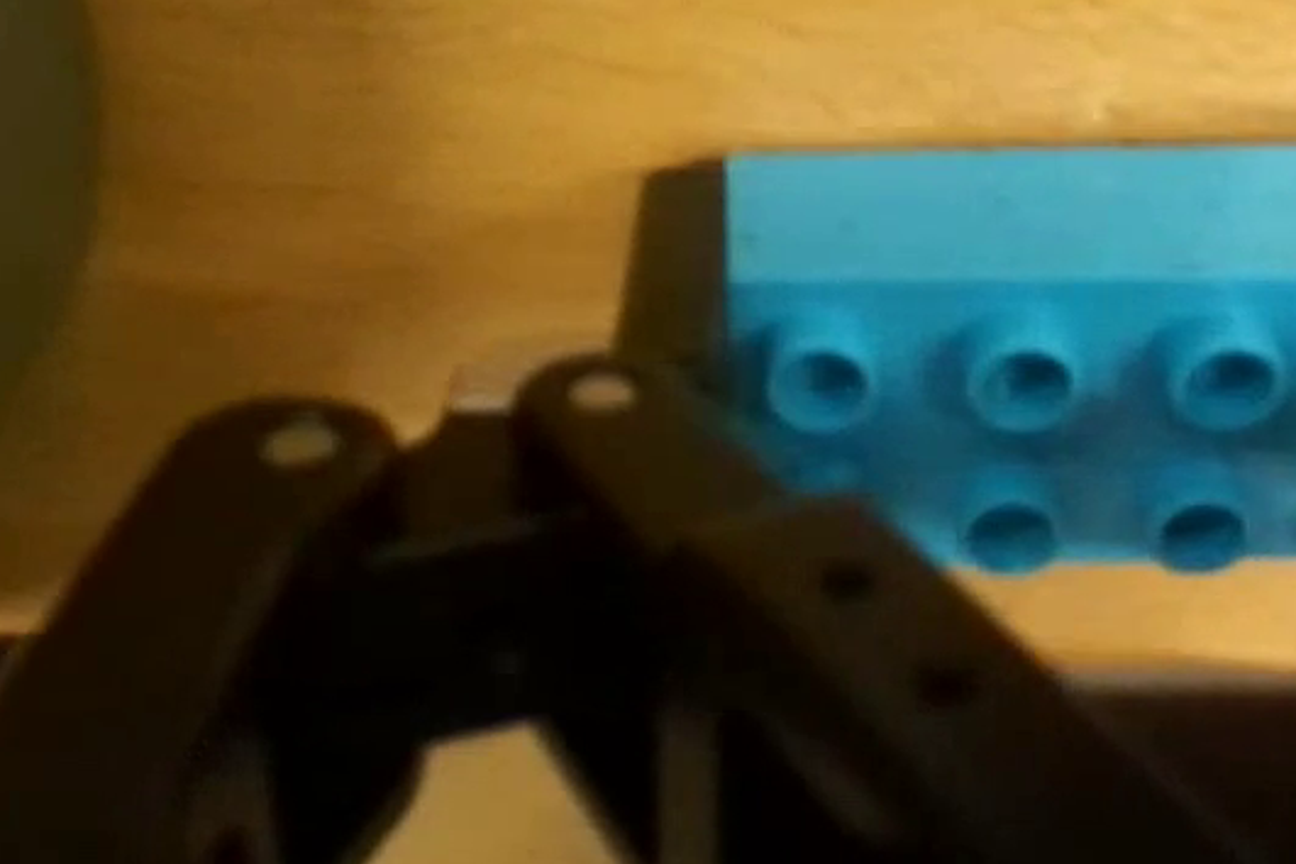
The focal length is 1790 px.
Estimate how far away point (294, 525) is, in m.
0.105
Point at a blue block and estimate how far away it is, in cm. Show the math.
Pixel: (1116, 357)
Endpoints: (1110, 147), (1110, 562)
Apparent span = 562 − 147 = 415 px
True span ≈ 3.6 cm
Depth = focal length × true span ÷ apparent span = 1790 × 3.6 ÷ 415 = 15.5 cm
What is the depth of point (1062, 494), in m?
0.150
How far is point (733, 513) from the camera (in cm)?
10.1
